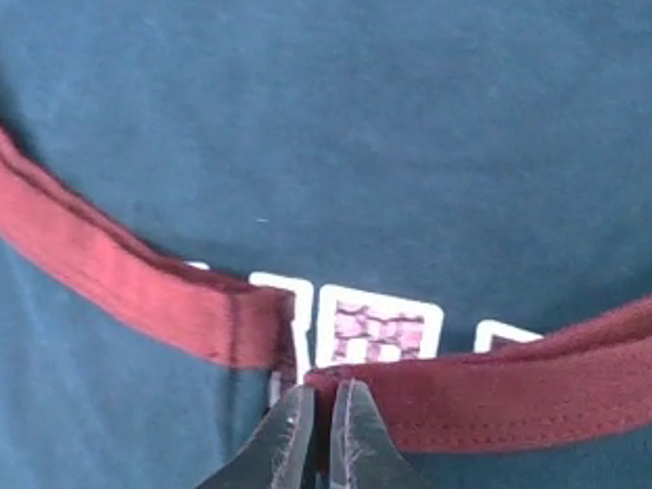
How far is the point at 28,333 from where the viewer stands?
23.5 cm

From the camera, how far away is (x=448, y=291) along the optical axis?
178 mm

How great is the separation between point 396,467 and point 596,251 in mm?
82

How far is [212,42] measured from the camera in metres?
0.199

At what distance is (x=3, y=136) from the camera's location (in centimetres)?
22.4

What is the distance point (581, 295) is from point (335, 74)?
0.072 metres

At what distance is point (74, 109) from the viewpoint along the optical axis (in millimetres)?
219

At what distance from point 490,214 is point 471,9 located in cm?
4.2

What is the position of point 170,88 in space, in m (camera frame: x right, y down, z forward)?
(-0.038, -0.038, 0.205)

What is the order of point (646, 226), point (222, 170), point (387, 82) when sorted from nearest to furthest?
point (646, 226)
point (387, 82)
point (222, 170)

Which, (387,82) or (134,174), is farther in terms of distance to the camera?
(134,174)

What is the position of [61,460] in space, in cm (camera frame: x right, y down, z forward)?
(-7.5, 6.2, 23.4)

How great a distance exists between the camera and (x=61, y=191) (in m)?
0.221

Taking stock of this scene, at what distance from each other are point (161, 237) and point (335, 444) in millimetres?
113

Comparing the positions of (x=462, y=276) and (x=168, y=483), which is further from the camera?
(x=168, y=483)

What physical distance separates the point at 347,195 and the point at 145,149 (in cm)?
5.7

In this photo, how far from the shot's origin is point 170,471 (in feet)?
0.700

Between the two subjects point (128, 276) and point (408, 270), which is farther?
point (128, 276)

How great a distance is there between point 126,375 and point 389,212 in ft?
0.284

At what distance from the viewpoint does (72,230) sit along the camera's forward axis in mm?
217

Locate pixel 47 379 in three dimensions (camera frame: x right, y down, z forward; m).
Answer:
(-0.079, 0.038, 0.233)

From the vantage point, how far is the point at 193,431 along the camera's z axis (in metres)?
0.208

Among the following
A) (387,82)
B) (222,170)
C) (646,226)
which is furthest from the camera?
(222,170)
